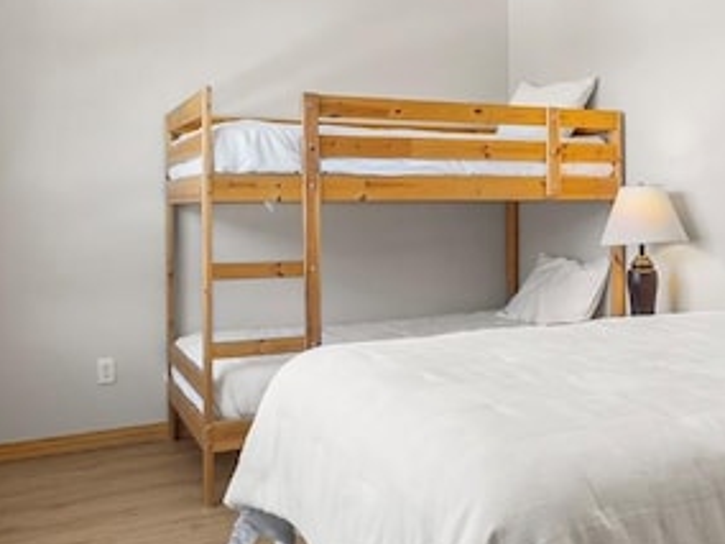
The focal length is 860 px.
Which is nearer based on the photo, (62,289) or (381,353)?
(381,353)

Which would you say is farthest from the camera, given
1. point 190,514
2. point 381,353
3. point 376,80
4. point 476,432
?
point 376,80

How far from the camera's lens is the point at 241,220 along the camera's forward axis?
413cm

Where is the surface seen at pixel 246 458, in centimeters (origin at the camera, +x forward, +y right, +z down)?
(241, -30, 49)

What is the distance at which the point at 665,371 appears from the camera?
2.01 meters

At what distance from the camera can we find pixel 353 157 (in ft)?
10.8

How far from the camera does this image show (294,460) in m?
2.15

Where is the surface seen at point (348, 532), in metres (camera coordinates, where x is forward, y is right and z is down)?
(1.81, -0.02, 0.52)

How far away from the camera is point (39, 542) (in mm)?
2945

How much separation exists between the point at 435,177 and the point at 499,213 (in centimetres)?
134

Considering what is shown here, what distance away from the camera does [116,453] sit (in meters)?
3.91

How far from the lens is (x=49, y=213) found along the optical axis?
392cm

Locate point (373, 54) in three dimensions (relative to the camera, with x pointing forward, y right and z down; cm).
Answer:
(435, 7, -111)

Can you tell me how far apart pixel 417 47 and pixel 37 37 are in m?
1.79

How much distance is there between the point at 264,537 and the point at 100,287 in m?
1.77

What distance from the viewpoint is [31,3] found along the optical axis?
12.6 ft

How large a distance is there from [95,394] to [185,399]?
0.59m

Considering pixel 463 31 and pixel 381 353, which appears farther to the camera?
pixel 463 31

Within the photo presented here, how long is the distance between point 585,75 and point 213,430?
7.74ft

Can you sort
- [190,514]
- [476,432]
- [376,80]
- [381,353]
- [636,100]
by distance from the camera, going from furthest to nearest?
[376,80], [636,100], [190,514], [381,353], [476,432]

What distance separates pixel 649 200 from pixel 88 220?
2.43m

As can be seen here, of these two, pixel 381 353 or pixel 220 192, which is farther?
pixel 220 192

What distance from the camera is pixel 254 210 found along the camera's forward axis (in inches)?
163
